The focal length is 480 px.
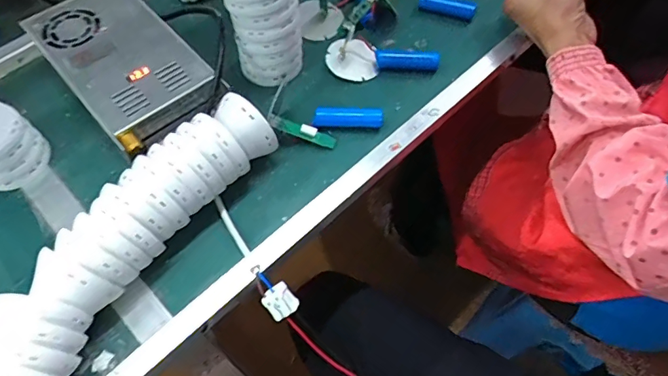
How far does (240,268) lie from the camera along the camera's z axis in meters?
0.404

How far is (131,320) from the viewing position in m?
0.385

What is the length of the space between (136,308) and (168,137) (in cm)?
14.4

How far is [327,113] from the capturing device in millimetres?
478

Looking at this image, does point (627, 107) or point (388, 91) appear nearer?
point (627, 107)

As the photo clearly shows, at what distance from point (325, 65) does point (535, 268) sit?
0.347 m

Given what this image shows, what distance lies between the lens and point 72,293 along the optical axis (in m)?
0.340

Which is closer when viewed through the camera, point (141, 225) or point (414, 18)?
point (141, 225)

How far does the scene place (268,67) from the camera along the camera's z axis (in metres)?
0.497

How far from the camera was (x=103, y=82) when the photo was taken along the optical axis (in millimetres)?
455

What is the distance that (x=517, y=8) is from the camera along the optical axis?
0.538 metres

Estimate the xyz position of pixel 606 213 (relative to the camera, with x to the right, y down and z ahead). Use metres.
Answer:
(0.235, 0.022, 0.413)

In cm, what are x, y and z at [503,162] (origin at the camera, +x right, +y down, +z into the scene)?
(24.1, -3.7, 67.8)

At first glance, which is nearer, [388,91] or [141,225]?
[141,225]

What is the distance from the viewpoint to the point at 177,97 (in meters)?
0.450

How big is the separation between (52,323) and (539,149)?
0.578 m

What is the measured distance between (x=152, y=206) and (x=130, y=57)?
7.11 inches

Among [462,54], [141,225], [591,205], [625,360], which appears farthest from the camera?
[625,360]

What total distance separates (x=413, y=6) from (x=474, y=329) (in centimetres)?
76.2

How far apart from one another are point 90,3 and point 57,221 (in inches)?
9.44

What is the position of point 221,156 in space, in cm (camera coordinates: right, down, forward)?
(-9.5, -2.6, 40.3)

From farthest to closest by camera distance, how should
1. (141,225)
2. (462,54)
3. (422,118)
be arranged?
1. (462,54)
2. (422,118)
3. (141,225)

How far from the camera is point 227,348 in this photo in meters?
1.008
